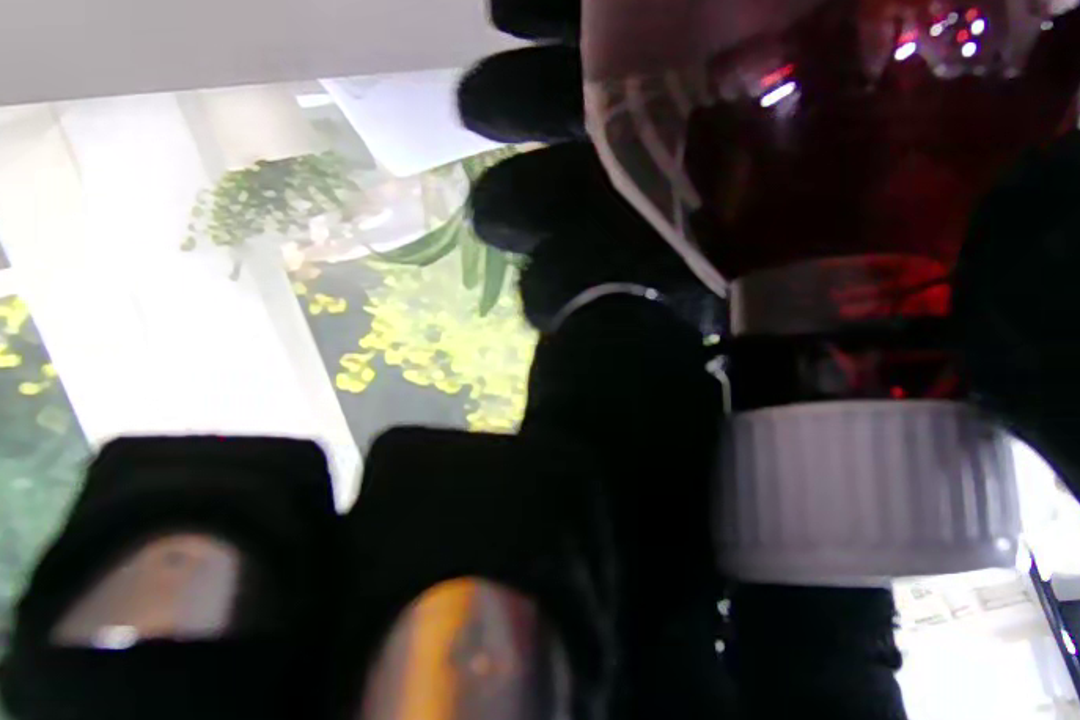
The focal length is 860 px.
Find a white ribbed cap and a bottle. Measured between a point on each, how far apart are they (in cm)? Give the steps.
White ribbed cap: pixel (870, 500), depth ≈ 7.8 cm
Bottle: pixel (833, 139), depth ≈ 8.7 cm
Difference across the image ≈ 3.5 cm
Depth difference = 8.7 - 7.8 = 0.9 cm
Straight-line distance = √(difference across the image² + depth difference²) = √(3.5² + 0.9²) = 3.6 cm
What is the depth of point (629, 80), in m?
0.097
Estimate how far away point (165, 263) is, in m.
0.458
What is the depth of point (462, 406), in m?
0.597
